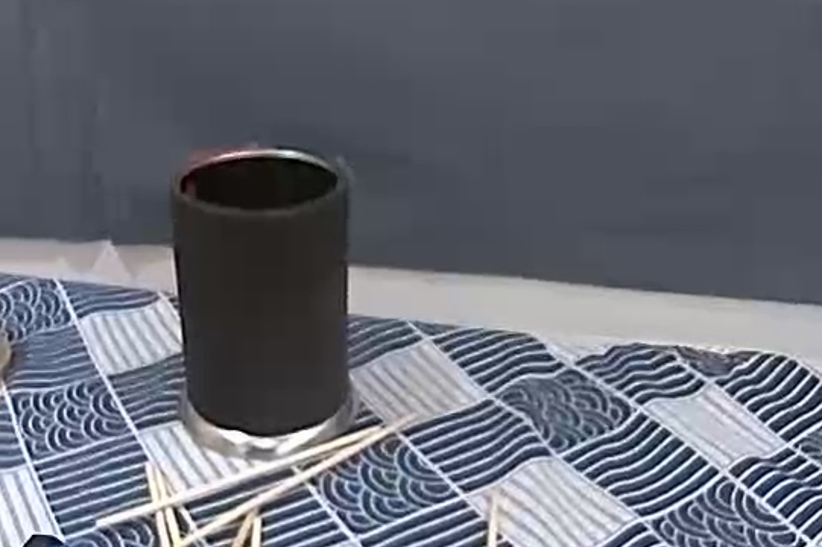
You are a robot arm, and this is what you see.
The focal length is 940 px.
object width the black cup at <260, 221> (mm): 100
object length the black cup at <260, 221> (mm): 188
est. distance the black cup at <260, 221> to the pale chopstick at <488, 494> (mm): 208
